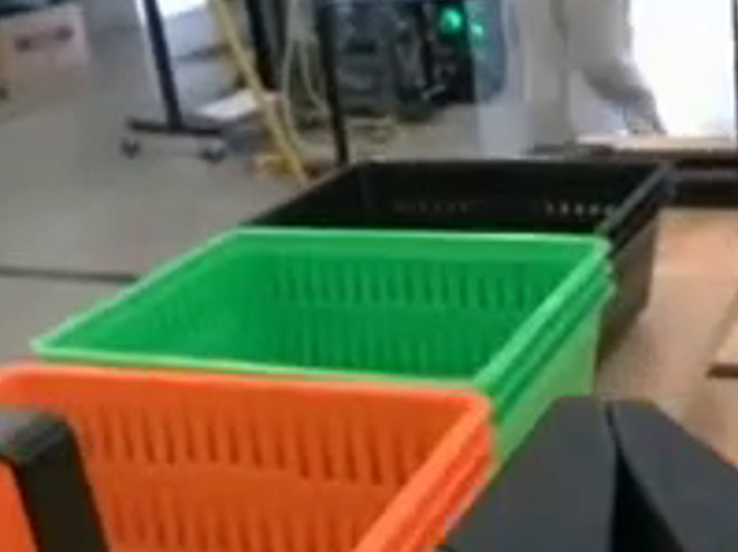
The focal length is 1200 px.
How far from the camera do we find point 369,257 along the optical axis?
0.44 meters

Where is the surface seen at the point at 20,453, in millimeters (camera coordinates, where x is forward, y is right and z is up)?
(166, -45, -23)

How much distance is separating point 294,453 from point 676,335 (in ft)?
0.72

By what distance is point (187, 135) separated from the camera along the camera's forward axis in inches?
207.15

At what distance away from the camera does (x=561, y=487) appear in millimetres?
83

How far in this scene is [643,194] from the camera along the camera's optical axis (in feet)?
1.53

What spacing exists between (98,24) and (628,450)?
229.72 inches

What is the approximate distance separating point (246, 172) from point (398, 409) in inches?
177.62

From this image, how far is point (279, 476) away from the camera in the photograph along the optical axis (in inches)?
13.50

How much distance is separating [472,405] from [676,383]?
18.2cm

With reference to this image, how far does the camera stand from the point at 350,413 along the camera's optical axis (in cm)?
32.4

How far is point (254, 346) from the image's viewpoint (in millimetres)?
467

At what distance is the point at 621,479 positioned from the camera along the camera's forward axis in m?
0.09

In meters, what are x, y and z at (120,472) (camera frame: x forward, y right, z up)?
(0.371, -0.073, -0.058)

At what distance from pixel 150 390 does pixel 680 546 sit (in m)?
0.29

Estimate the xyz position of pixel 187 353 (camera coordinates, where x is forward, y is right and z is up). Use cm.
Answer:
(43.9, -6.3, -2.7)

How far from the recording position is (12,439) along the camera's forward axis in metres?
0.17

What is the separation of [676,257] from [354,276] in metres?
0.33
